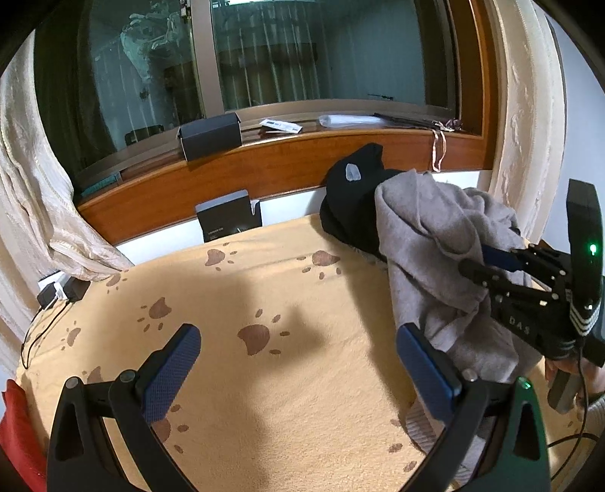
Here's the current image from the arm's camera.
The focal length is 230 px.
Prompt: Would you say the paw-print blanket at (265, 303) lies more than 100 mm from where the camera is?
A: Yes
B: No
Response: A

Prompt: What's the depth of point (161, 248) in this frame?
A: 891 mm
B: 200 mm
C: 422 mm
Response: C

Prompt: Depth of point (186, 301) from the viewer?
A: 183 mm
B: 307 mm
Response: B

Prompt: From where this photo was taken, how far away is the black garment at (352, 196)?
A: 562 mm
B: 333 mm
Response: B

Prompt: Can you tell how far point (431, 384) is from the camera?
A: 41 mm
B: 66 mm
Response: B

Prompt: Please report the distance between the lens and point (140, 132).
A: 798 mm
B: 100 mm
C: 400 mm
D: 200 mm
Response: C

